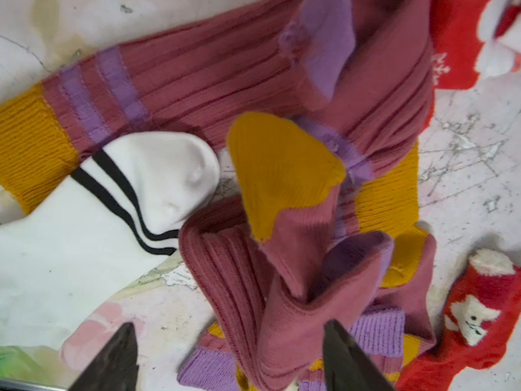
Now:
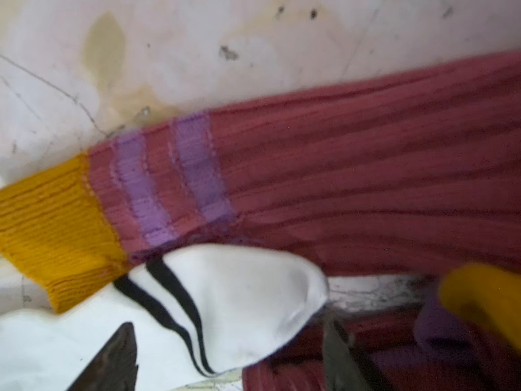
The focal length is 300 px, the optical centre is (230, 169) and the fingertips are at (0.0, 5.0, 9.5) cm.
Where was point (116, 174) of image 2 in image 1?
[63, 90]
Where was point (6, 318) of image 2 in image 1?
out of view
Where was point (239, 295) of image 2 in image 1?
[157, 166]
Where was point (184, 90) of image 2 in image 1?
[102, 35]
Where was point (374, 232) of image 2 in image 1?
[231, 110]
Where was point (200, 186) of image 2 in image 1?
[120, 91]
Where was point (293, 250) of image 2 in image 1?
[188, 132]
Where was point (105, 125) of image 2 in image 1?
[51, 66]
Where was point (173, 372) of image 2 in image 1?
[125, 261]
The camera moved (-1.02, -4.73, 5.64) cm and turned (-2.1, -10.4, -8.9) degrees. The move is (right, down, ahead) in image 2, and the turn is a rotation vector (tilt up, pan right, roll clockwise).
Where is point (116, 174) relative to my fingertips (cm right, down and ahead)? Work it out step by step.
Same point in image 1: (63, 90)
Lens distortion: small, but non-square pixels can throw off triangulation
Depth ≈ 8.4 cm
Right of the camera = (x - centre x) · depth / focal length = (116 - 230) · 8.4 / 300 = -3.2 cm
Down from the camera = (y - centre y) · depth / focal length = (174 - 169) · 8.4 / 300 = 0.1 cm
From the fingertips = (right, down, depth) - fingertips = (-3.2, 0.1, 8.4) - (0.0, 5.0, 9.5) = (-3.2, -4.9, -1.1) cm
Would the fingertips close on that exact spot? no
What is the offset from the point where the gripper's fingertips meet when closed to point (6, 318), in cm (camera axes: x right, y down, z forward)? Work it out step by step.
Same point in image 1: out of view, so can't triangulate
Depth ≈ 12.2 cm
Right of the camera ≈ -9.1 cm
Down from the camera ≈ 5.7 cm
From the fingertips = (right, down, depth) - fingertips = (-9.1, 5.7, 12.2) - (0.0, 5.0, 9.5) = (-9.1, 0.7, 2.7) cm
Would the fingertips close on that exact spot? no
